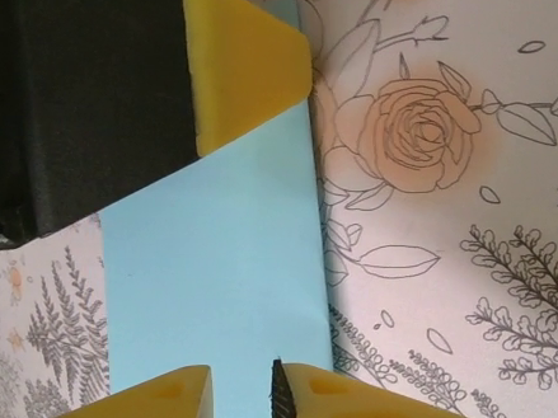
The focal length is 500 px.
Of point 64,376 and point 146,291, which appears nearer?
point 146,291

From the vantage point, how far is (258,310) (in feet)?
0.50

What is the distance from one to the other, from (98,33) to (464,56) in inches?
2.88

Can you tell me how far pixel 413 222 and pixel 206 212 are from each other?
0.07 m

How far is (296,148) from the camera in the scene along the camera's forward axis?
134 mm

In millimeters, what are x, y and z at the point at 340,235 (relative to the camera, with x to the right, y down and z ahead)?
(16, 7, 132)

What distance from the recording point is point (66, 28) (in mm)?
82

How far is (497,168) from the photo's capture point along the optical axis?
0.10 meters

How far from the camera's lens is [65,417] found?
0.07 metres

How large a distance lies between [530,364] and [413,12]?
7.9 cm

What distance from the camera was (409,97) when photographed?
4.47 inches

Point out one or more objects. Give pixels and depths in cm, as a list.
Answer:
- paper [212, 261]: 16.3 cm

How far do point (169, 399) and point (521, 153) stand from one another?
0.08 meters

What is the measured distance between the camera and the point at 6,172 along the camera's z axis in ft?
0.31

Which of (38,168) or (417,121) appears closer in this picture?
(38,168)

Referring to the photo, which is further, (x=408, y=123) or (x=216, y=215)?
(x=216, y=215)

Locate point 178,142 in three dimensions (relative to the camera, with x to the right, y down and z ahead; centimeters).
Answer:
(-1.9, -1.3, 9.4)

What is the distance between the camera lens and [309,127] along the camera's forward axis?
0.13 m
